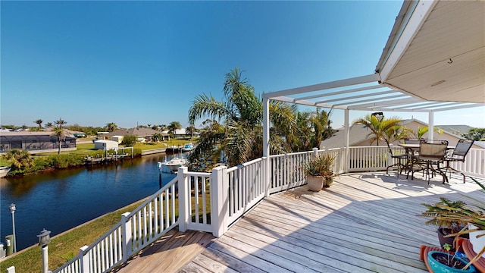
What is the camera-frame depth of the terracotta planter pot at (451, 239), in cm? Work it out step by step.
Edge pixels: (437, 237), (469, 237)
Real size across the view ≈ 34.5 cm
Size in the image = 469 - 437 = 32 px
Focal length ≈ 180 px
Distance from the camera = focal length × real size / size in the image = 180 × 34.5 / 32 = 194.1 cm
